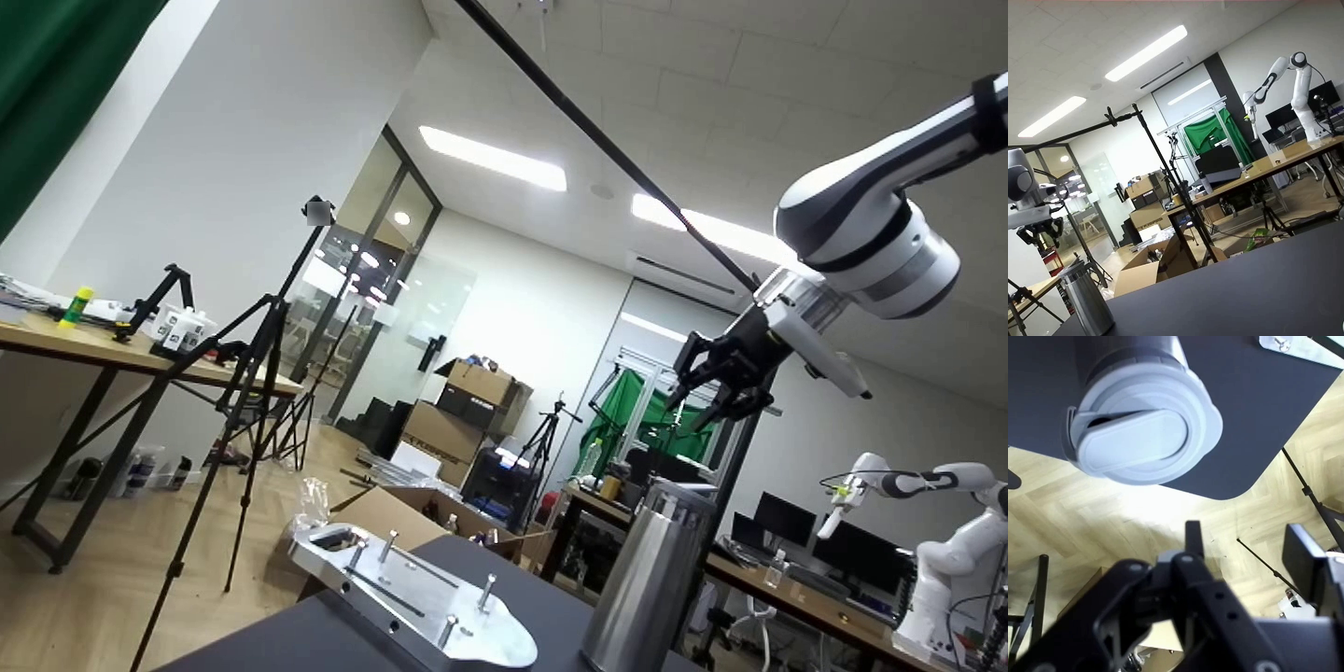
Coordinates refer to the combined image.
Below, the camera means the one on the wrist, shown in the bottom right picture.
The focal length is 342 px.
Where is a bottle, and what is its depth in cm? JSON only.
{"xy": [1143, 428], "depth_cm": 21.2}
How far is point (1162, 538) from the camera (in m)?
1.792
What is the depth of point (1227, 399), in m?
0.472
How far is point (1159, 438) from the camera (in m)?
0.219
